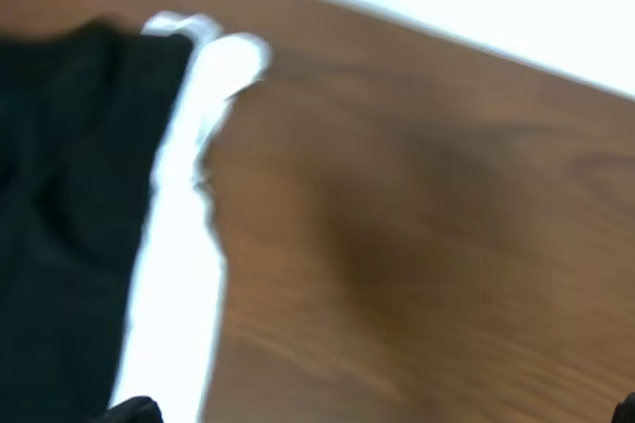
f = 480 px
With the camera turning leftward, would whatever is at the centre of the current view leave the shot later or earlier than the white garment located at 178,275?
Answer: earlier
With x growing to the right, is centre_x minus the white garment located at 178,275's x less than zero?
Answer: no
